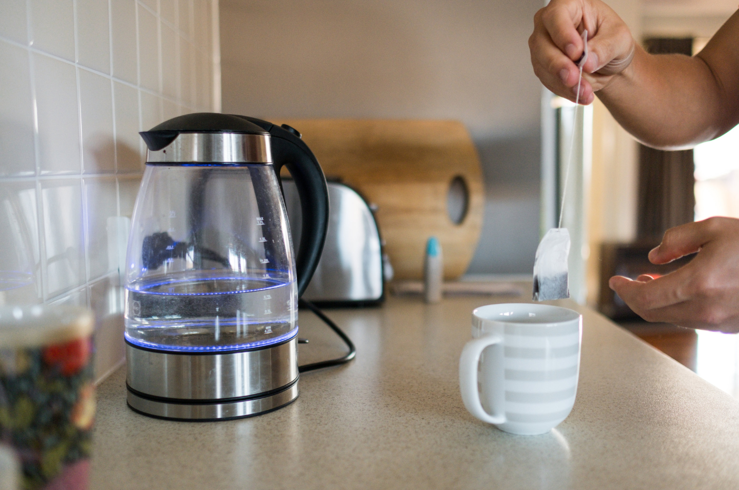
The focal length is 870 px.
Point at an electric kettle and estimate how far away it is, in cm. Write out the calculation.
Location: (219, 268)
Edge pixels: (199, 419), (235, 115)
Size in pixels = √((235 − 199)² + (419 − 115)²) = 306 px
Real size ≈ 24.2 cm
Distance = focal length × real size ÷ size in pixels = 870 × 24.2 ÷ 306 = 68.8 cm
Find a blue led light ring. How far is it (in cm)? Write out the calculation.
Location: (216, 347)
Edge pixels: (129, 342), (296, 334)
Size in pixels = √((296 − 129)² + (342 − 334)²) = 167 px
Real size ≈ 12.9 cm
Distance = focal length × real size ÷ size in pixels = 870 × 12.9 ÷ 167 = 67.2 cm
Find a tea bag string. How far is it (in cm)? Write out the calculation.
Location: (574, 125)
Edge pixels: (560, 226), (585, 30)
Size in pixels = √((585 − 560)² + (226 − 30)²) = 198 px
Real size ≈ 16.7 cm
Distance = focal length × real size ÷ size in pixels = 870 × 16.7 ÷ 198 = 73.4 cm
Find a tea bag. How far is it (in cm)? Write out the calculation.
Location: (557, 236)
Edge pixels: (544, 300), (586, 30)
Size in pixels = √((586 − 544)² + (300 − 30)²) = 273 px
Real size ≈ 21.0 cm
Distance = focal length × real size ÷ size in pixels = 870 × 21.0 ÷ 273 = 66.9 cm
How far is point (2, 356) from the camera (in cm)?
42.7
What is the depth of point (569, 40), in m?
0.733
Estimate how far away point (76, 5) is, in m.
0.702
